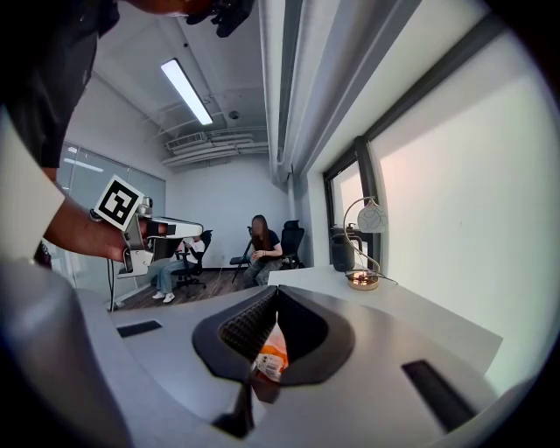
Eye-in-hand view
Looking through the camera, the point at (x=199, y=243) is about 83.5 in away.
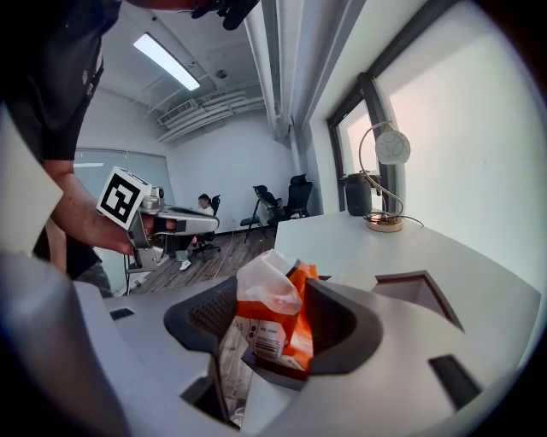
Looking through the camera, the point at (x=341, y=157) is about 60.1 in away.
